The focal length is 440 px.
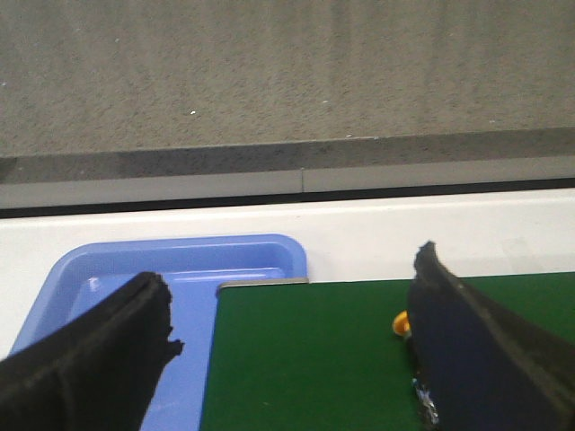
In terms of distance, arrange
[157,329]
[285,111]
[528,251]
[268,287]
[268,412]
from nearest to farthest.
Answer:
[157,329], [268,412], [268,287], [528,251], [285,111]

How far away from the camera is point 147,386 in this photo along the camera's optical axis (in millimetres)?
99

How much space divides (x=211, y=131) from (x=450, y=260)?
30.0 cm

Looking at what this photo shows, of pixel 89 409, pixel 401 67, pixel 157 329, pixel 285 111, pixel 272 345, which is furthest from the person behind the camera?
pixel 401 67

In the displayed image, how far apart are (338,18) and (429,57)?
20.4cm

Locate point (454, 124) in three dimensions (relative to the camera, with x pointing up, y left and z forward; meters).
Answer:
(0.079, -0.184, 0.490)

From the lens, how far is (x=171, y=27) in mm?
760

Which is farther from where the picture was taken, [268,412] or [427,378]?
[268,412]

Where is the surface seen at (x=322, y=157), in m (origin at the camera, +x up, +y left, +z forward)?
(0.043, -0.040, 0.500)

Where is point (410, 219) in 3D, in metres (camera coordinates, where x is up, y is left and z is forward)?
(-0.028, -0.143, 0.518)

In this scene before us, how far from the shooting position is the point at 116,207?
0.56 meters

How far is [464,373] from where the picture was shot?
0.09m

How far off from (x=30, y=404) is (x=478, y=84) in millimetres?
583

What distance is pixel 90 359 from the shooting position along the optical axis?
77 millimetres

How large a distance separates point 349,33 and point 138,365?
68.3 cm

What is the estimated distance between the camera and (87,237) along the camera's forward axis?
523mm

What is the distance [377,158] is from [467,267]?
0.492ft

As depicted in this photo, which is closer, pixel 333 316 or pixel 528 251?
pixel 333 316

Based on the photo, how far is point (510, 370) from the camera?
73 mm

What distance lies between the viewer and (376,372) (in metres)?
0.31

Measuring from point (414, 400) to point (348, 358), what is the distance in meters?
0.05

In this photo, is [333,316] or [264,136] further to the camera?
[264,136]

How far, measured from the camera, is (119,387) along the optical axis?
0.09m
